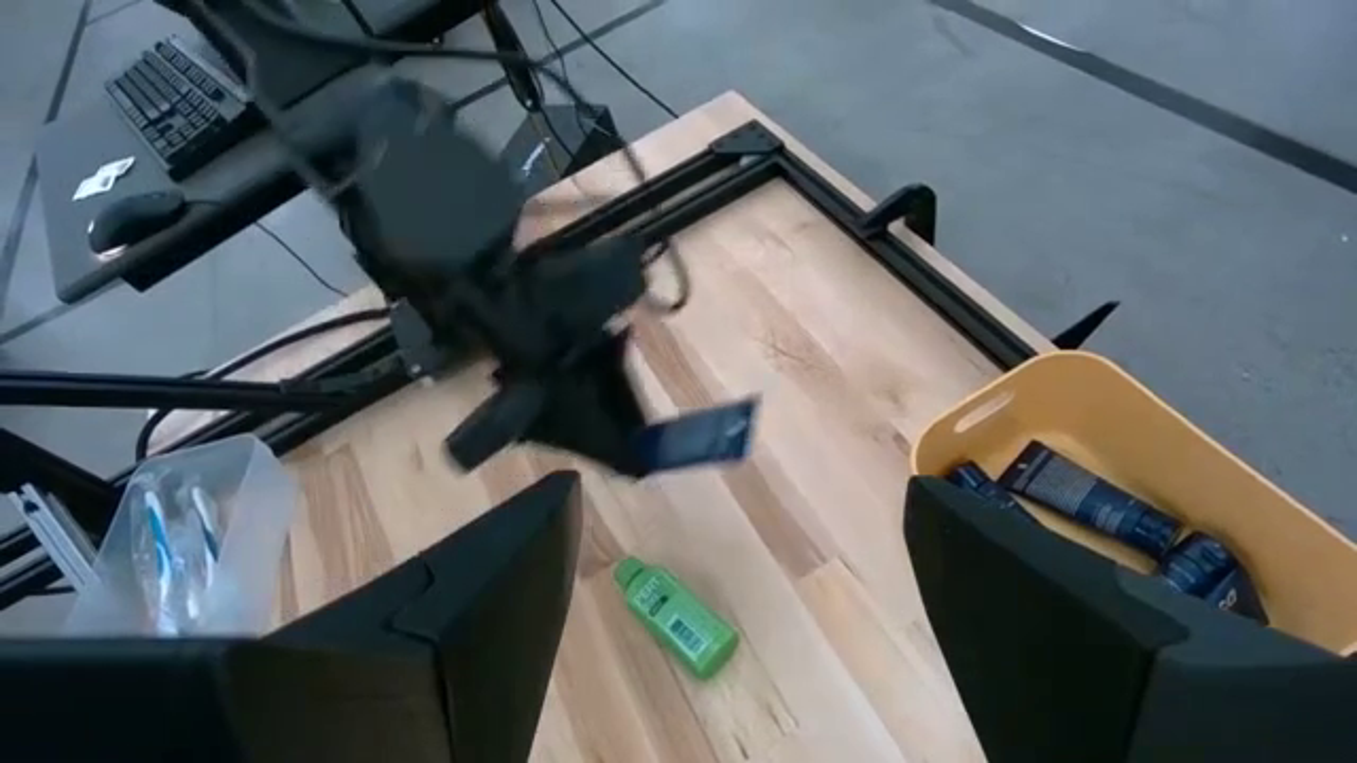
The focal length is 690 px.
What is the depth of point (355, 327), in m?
0.753
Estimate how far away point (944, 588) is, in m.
0.093
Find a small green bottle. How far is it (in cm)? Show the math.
Pixel: (690, 628)
Endpoints: (622, 560), (724, 662)
Apparent span = sqrt((724 - 622)^2 + (662 - 560)^2) = 144 px
True span ≈ 10.2 cm
Distance = focal length * true span / apparent span = 690 * 10.2 / 144 = 48.9 cm
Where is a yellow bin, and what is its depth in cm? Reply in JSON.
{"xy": [1067, 401], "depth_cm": 45.9}
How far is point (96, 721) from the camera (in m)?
0.037
